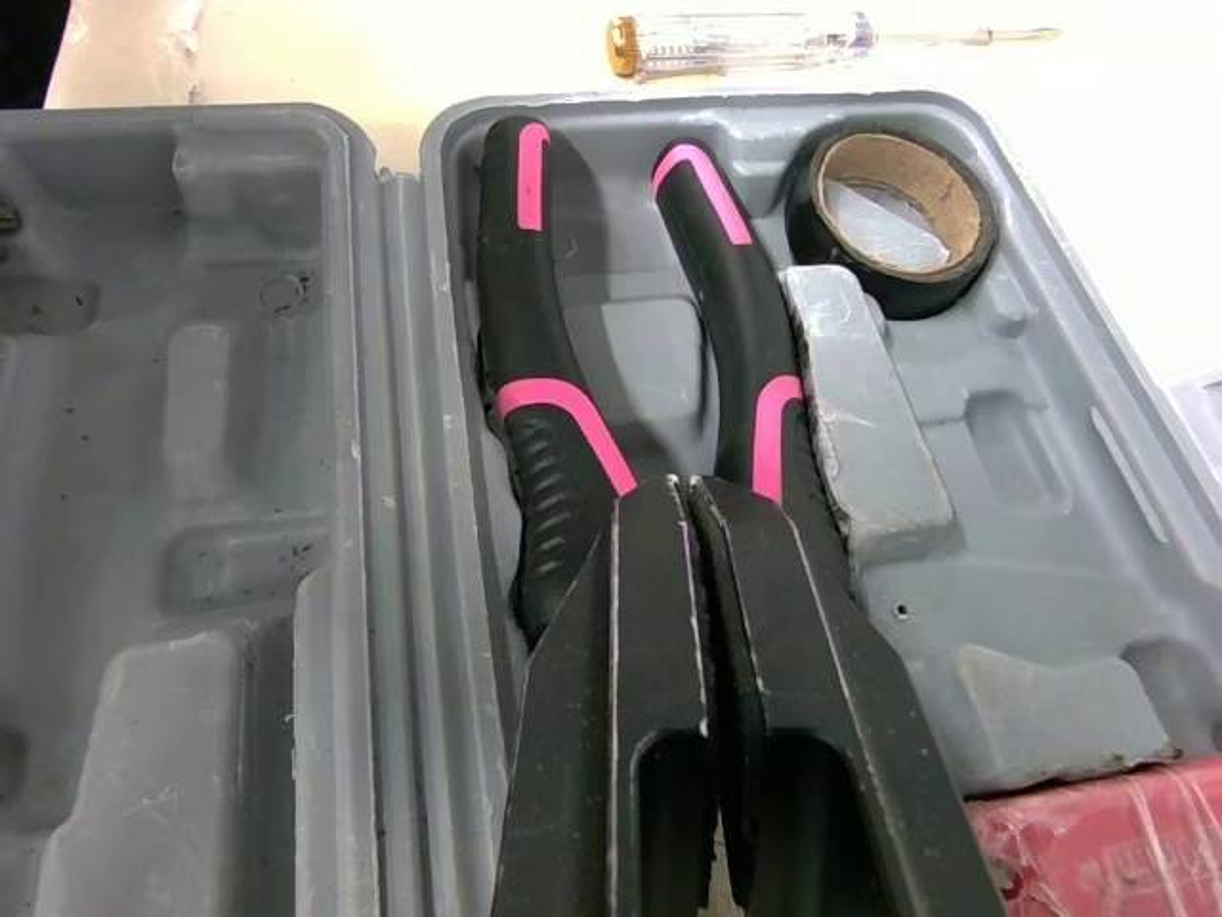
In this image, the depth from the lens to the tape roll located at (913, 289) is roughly 13.5 cm.
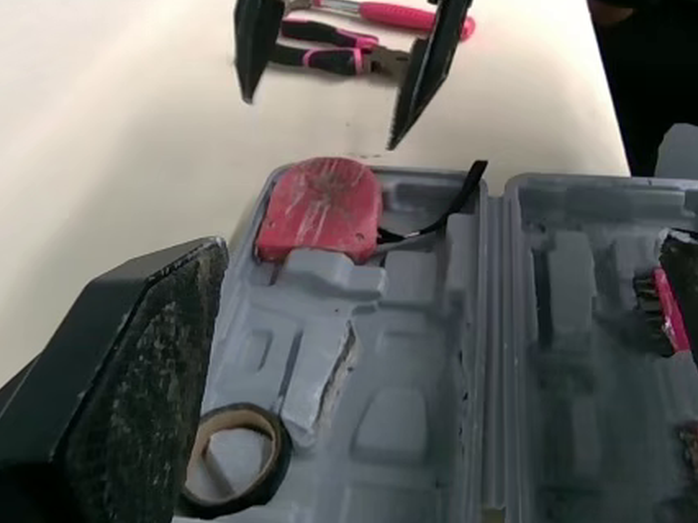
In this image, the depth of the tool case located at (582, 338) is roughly 25.4 cm.
